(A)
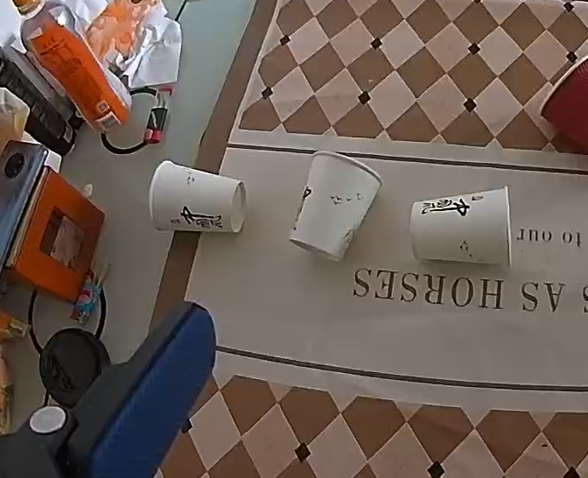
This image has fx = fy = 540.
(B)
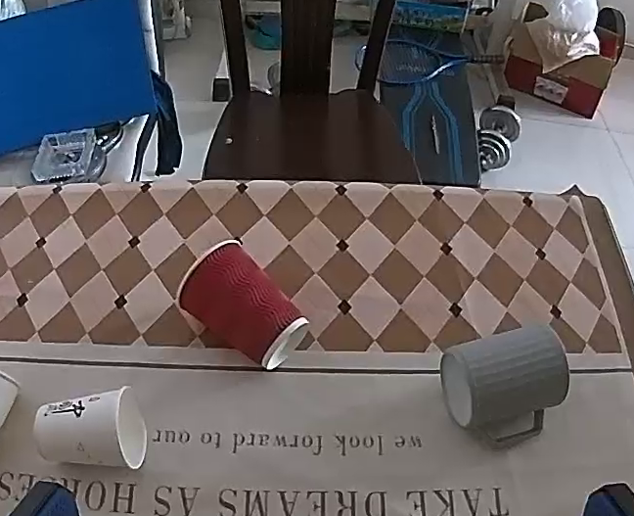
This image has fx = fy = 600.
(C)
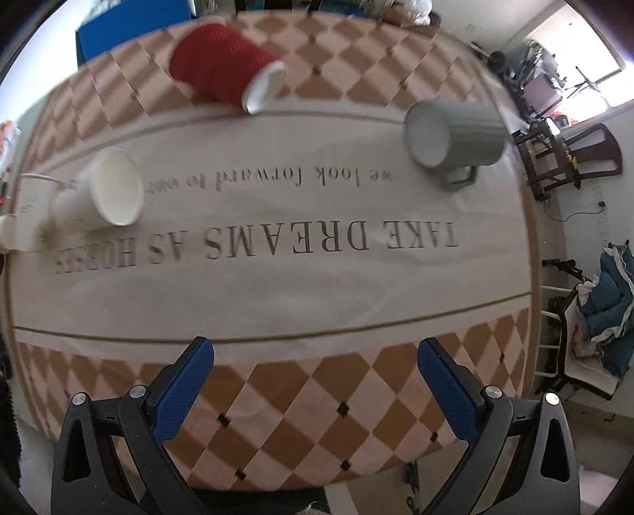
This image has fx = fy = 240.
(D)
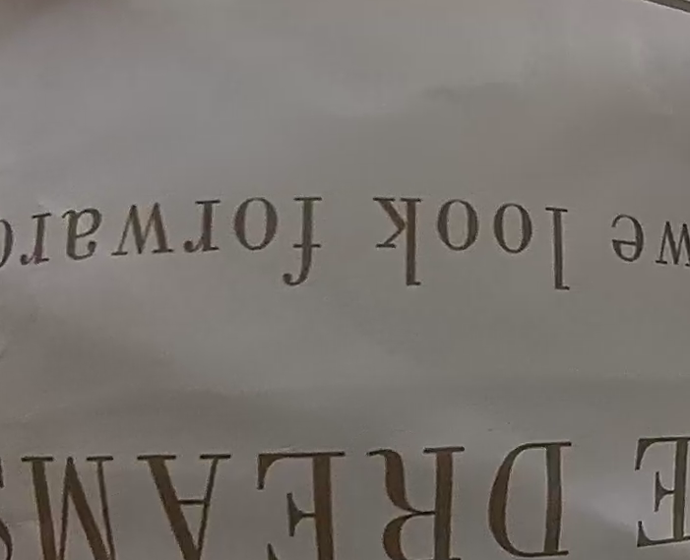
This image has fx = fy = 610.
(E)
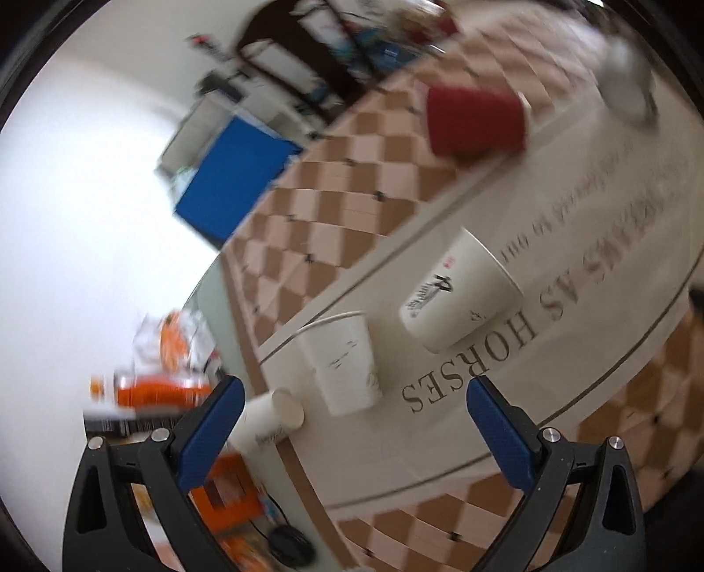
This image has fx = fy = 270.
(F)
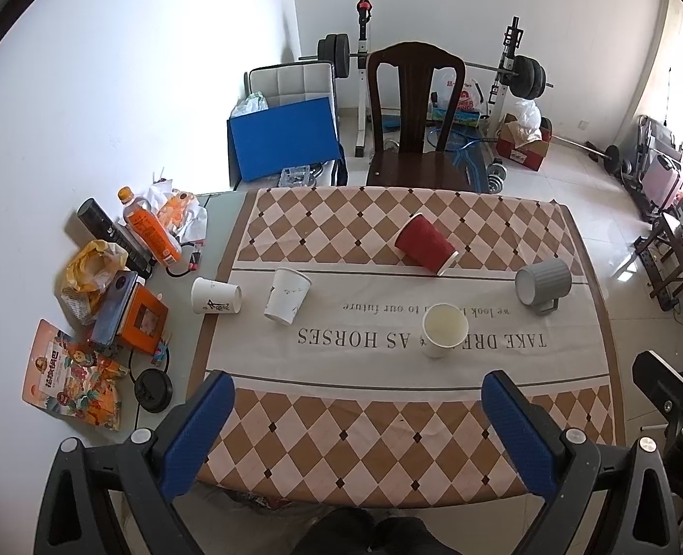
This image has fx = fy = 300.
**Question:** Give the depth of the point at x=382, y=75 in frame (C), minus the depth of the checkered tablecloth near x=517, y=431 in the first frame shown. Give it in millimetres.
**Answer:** -187 millimetres

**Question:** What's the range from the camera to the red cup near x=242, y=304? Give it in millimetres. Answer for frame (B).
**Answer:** approximately 559 millimetres

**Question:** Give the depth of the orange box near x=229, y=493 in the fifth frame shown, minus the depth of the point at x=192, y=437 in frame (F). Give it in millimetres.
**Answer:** 230 millimetres

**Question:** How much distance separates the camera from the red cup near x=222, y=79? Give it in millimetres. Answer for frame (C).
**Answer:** approximately 166 millimetres

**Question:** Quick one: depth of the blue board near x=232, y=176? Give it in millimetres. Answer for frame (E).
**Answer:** approximately 852 millimetres

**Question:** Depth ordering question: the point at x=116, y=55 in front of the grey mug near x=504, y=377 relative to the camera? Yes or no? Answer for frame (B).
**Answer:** no

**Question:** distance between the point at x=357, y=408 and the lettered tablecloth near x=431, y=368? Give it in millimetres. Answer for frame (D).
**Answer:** approximately 18 millimetres

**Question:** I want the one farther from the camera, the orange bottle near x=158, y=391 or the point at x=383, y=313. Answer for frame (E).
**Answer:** the orange bottle near x=158, y=391

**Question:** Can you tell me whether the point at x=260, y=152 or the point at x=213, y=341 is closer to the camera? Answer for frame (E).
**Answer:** the point at x=213, y=341

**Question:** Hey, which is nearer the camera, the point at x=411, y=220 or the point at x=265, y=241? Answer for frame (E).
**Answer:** the point at x=411, y=220

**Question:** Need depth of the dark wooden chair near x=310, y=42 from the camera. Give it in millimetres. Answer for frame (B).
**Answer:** approximately 1313 millimetres

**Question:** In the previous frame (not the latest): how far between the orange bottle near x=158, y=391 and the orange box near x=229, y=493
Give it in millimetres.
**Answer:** approximately 202 millimetres

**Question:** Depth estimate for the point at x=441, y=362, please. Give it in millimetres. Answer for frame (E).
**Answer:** approximately 248 millimetres

